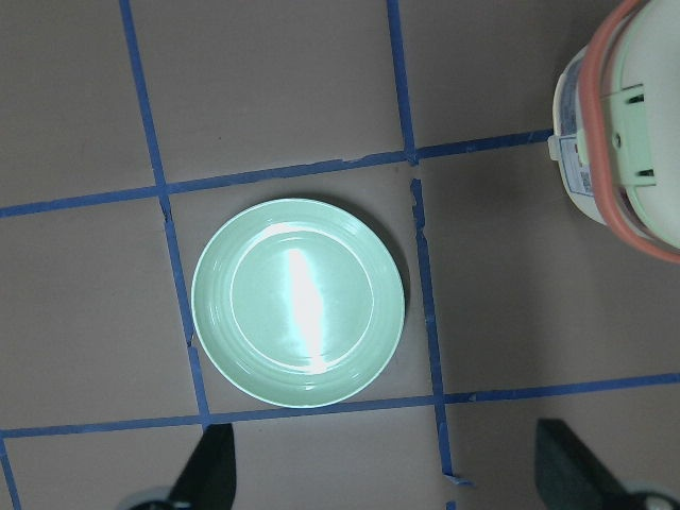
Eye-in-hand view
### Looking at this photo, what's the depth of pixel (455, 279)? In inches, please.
18.6 in.

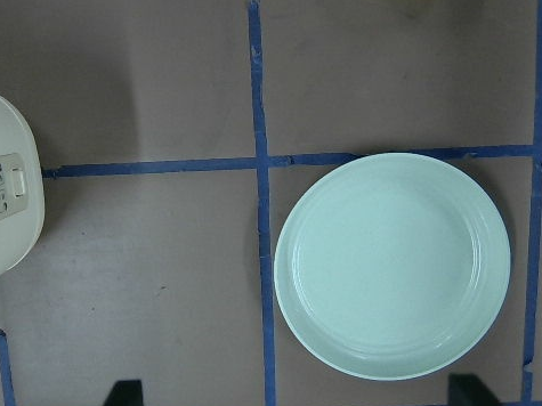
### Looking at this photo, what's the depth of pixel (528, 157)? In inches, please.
18.5 in.

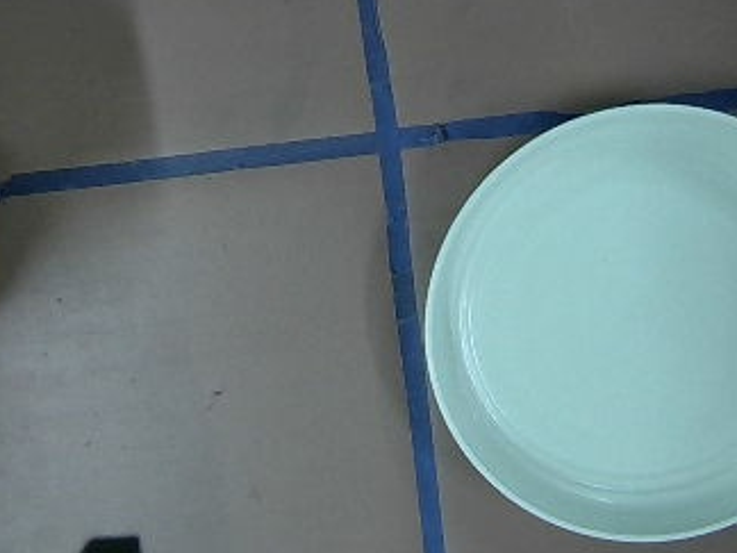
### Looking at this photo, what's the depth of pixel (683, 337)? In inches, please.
19.6 in.

